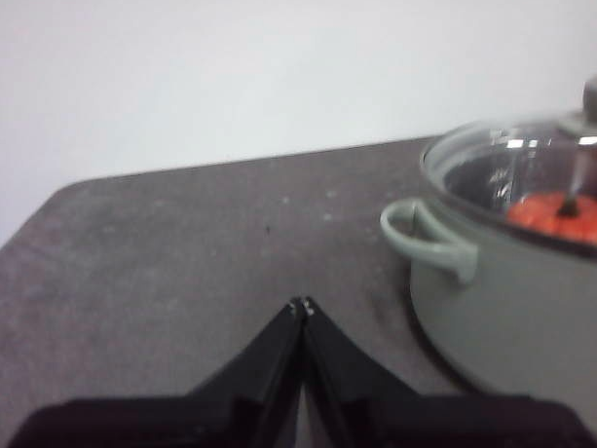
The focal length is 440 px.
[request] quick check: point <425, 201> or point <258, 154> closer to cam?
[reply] Point <425, 201>
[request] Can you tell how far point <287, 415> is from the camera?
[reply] 10.6 cm
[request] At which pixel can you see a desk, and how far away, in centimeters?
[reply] <178, 242>, 53.8 cm
